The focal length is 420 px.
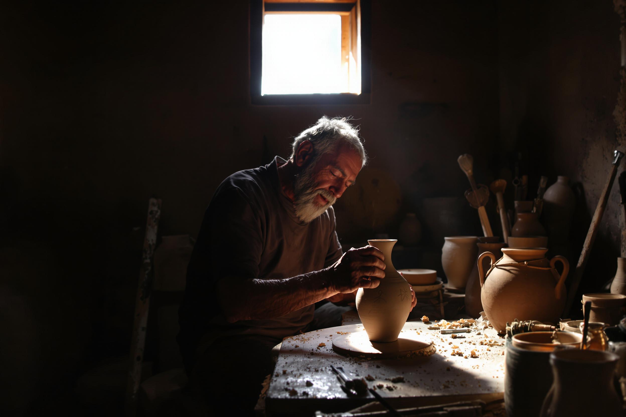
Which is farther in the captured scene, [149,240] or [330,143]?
[149,240]

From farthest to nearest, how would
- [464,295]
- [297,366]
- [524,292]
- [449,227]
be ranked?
[449,227], [464,295], [524,292], [297,366]

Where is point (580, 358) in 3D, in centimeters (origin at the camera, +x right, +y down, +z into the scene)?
(68, 38, 106)

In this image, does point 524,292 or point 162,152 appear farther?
point 162,152

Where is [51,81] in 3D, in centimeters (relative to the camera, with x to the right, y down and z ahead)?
(-247, -120, 395)

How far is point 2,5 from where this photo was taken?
363cm

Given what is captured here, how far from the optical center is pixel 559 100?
3.48 metres

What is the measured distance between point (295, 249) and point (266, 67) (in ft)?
7.73

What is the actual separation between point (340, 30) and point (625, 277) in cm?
344

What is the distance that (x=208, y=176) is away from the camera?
13.3 ft

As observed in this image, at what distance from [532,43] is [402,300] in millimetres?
3289

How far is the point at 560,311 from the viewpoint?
6.49 ft

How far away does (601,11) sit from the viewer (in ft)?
9.45

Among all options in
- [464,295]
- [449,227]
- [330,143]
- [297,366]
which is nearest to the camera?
[297,366]

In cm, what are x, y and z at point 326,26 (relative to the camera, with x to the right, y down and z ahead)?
(14, -189, 435)

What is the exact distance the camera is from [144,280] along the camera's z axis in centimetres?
328

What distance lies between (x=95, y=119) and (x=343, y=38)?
260cm

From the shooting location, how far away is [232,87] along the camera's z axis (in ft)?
13.4

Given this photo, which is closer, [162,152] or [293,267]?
[293,267]

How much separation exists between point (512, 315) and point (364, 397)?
101 cm

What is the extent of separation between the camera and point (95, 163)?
13.1 ft

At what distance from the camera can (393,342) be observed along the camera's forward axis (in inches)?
73.5

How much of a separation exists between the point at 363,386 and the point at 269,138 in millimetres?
3067
